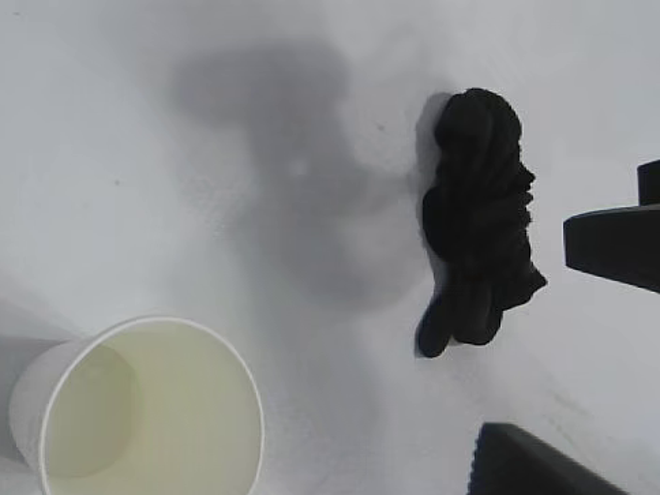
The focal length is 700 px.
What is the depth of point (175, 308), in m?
0.28
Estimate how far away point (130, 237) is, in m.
0.27
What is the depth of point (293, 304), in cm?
30.6
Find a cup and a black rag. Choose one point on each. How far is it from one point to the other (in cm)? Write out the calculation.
Cup: pixel (137, 423), depth ~ 26.8 cm
Black rag: pixel (476, 217), depth ~ 33.4 cm
Offset in the image plane ~ 17.5 cm
Depth offset = 33.4 - 26.8 = 6.6 cm
Total distance = sqrt(offset in the image plane**2 + depth offset**2) = sqrt(17.5**2 + 6.6**2) = 18.7 cm
